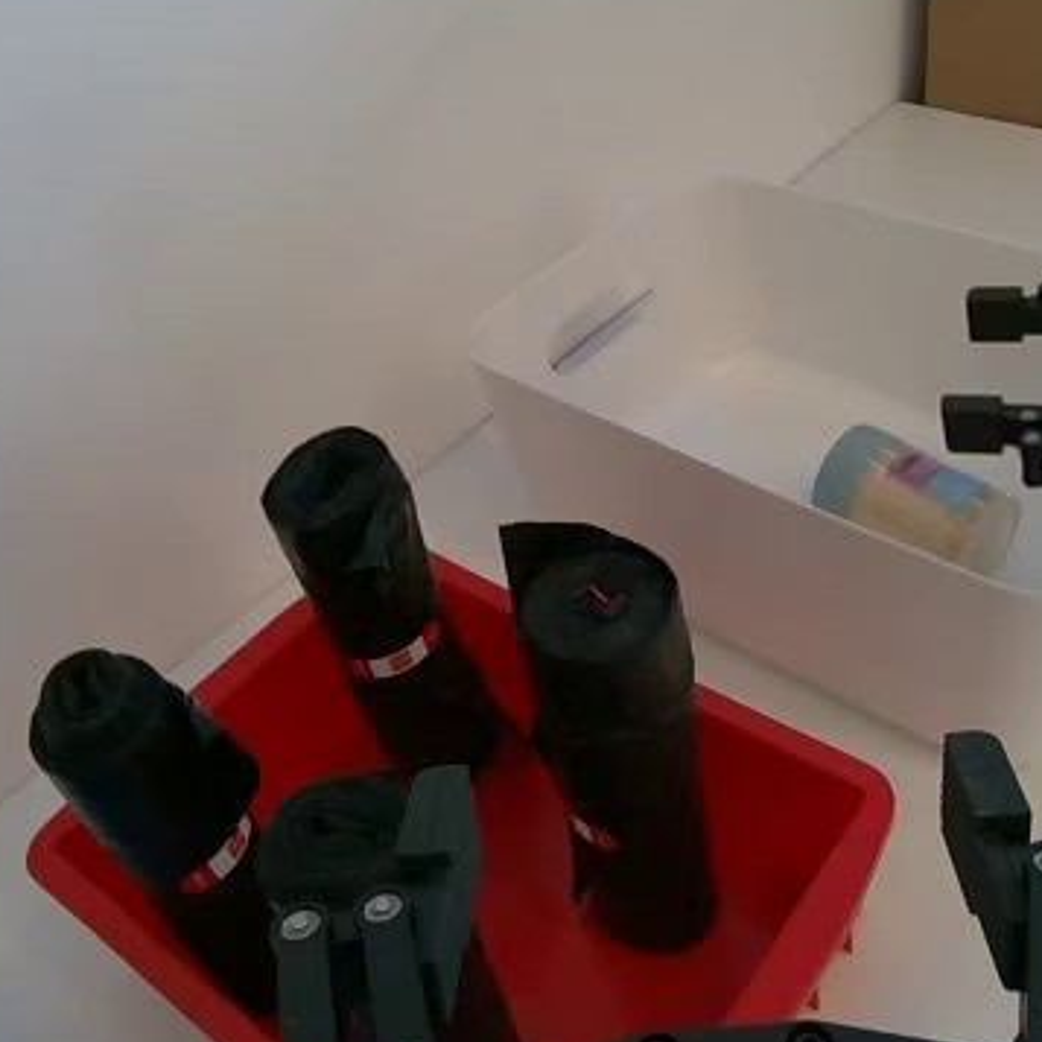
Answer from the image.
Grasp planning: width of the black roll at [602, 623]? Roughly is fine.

I'd estimate 0.05 metres.

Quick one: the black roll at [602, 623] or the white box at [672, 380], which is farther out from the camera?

The white box.

